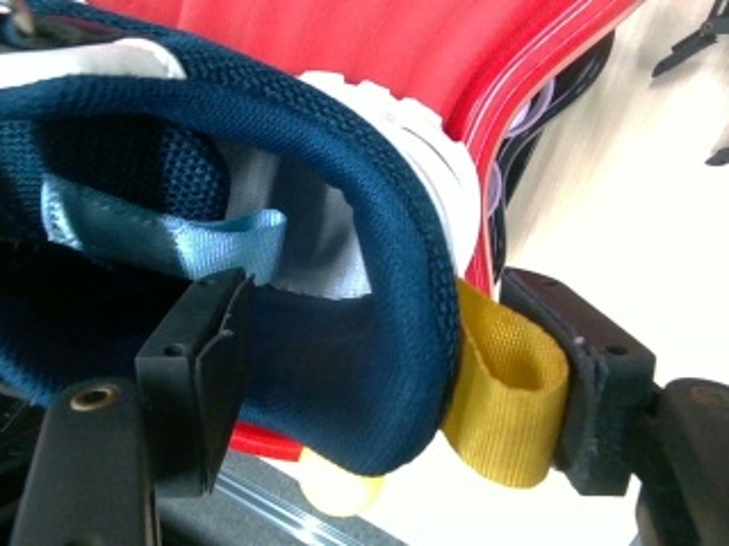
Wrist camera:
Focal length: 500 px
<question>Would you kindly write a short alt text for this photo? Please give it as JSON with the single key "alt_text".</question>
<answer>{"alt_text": "A navy blue shoe with a yellow heel loop between the black fingers of a gripper, with a bright red object behind it."}</answer>
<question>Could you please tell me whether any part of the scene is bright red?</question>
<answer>Yes, there is a bright red object behind the shoe.</answer>
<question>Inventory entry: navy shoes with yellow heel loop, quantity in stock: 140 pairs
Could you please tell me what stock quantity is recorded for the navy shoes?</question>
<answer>The recorded stock quantity is 140 pairs.</answer>
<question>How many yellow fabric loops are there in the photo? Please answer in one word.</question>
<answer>One</answer>
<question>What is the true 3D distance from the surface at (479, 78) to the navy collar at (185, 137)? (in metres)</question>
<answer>Approximately 0.107 meters</answer>
